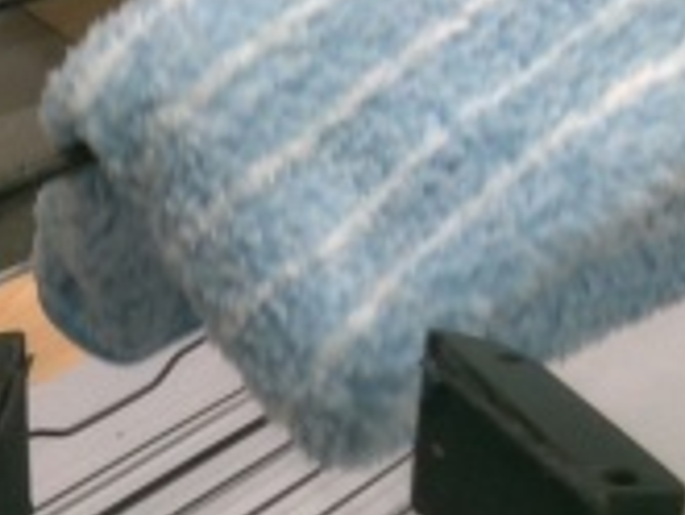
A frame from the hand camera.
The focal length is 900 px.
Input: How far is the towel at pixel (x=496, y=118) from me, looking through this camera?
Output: The depth is 16.1 centimeters.
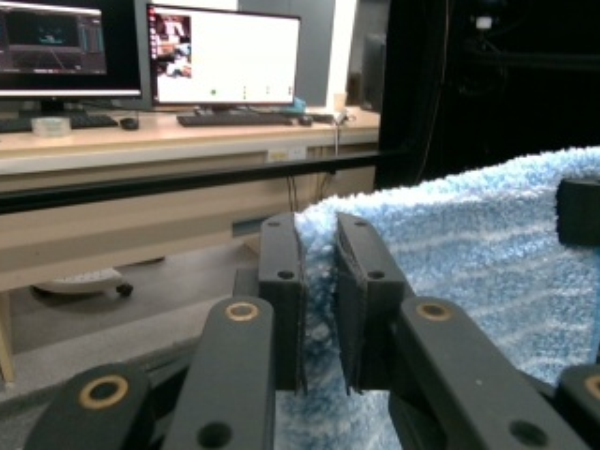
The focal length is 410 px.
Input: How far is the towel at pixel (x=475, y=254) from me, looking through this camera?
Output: The depth is 13.5 centimeters.
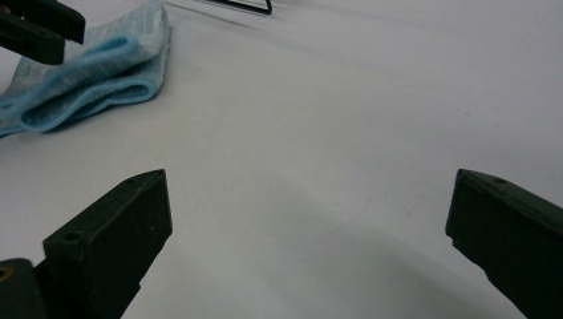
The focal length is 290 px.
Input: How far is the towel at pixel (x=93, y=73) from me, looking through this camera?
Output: The depth is 22.5 centimeters.
